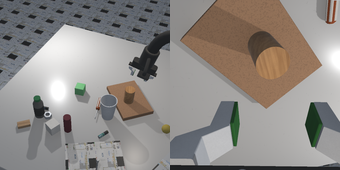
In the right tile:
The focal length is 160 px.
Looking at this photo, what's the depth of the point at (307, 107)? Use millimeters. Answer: 406 millimeters
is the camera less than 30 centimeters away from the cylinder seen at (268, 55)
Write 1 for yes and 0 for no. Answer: 1
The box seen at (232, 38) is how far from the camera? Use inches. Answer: 9.9 inches
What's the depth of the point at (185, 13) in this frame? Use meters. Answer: 0.240 meters
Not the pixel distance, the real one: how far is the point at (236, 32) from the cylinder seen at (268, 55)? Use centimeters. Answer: 8.2 centimeters
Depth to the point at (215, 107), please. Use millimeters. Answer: 350 millimeters
